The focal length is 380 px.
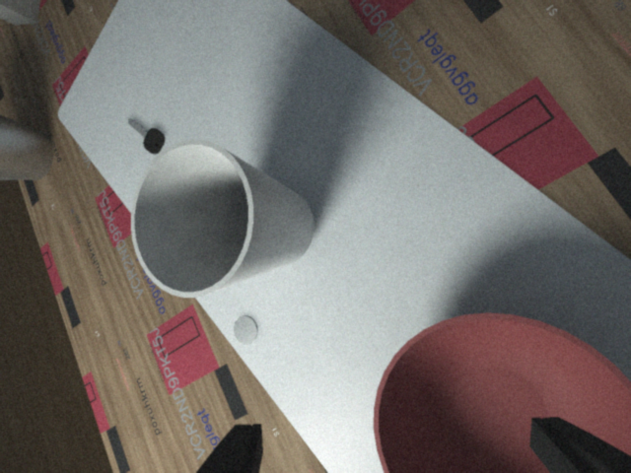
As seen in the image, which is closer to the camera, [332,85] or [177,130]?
[332,85]

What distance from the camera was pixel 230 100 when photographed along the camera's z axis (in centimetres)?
33.0

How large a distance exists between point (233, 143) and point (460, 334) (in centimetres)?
23.2

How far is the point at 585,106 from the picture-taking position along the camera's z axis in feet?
0.731

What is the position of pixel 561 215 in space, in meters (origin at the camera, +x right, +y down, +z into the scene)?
(0.146, -0.013, 0.226)

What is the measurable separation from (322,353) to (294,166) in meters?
0.146

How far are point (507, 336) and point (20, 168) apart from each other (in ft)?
1.581

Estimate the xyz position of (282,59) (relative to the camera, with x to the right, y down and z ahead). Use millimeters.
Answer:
(-27, -144, 309)

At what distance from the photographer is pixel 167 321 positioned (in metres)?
0.353

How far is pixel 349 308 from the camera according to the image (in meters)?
0.279

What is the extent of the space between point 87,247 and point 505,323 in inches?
15.67

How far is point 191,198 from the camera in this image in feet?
0.855

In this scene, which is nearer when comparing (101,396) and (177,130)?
(177,130)

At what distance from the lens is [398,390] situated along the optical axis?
0.233 m

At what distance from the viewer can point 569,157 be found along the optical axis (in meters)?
0.225

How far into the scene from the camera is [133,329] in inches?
14.60

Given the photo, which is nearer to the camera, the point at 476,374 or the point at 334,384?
the point at 476,374
